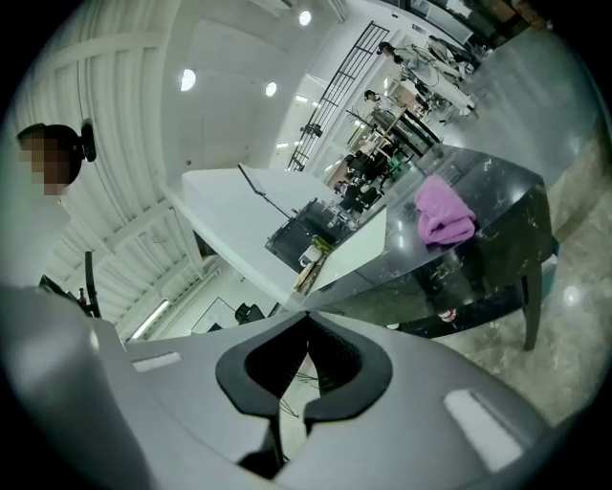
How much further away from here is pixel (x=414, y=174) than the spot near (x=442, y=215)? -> approximately 9.5 inches
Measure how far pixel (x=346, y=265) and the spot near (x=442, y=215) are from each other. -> approximately 13.4 inches
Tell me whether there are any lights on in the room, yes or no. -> Yes, several ceiling lights are on.
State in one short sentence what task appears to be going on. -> The gripper seems to be set up to handle the purple cloth on the table, perhaps to fold or move it.
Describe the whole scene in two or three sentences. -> A wide fisheye view shows a gripper with dark jaws in front of a shiny black table that has a crumpled purple cloth on it. Behind it is a large white indoor workspace with ceiling lights, a grey floor, and cluttered equipment. A few people are visible, including some in the background and one at the left whose face is pixelated.
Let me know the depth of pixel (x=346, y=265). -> approximately 18.7 inches
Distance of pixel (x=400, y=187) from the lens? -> approximately 18.4 inches
